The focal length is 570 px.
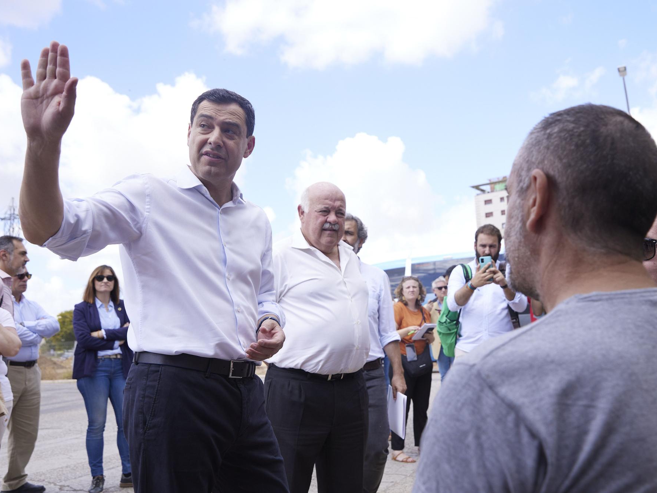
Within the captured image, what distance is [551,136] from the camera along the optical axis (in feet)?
3.81

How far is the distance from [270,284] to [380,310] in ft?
7.08

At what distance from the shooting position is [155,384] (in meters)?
2.14

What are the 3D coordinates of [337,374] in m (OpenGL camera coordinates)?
(0.05, -0.78, -3.47)

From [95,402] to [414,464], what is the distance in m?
3.28

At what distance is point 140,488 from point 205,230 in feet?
3.38

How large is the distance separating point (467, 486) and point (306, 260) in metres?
2.90

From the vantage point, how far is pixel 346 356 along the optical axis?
3.50 metres

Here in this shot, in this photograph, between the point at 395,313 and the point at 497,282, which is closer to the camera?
the point at 497,282

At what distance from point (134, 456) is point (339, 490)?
160 centimetres

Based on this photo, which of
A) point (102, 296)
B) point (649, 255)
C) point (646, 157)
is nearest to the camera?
point (646, 157)

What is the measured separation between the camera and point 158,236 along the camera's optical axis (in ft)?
7.51

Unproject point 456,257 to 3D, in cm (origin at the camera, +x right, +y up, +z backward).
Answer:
(487, -42, -2175)

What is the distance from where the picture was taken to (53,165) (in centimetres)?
176

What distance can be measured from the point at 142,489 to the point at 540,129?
1832 mm

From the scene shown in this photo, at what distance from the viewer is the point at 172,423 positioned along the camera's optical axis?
211 cm

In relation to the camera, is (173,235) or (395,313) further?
(395,313)

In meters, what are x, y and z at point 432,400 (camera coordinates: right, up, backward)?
(1.79, -2.67, -9.91)

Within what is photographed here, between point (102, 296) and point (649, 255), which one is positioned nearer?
point (649, 255)

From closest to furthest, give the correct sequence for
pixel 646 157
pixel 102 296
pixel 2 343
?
1. pixel 646 157
2. pixel 2 343
3. pixel 102 296

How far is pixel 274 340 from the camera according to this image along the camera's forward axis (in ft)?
7.82

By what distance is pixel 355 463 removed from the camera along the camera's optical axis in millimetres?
3409

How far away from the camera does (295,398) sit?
132 inches
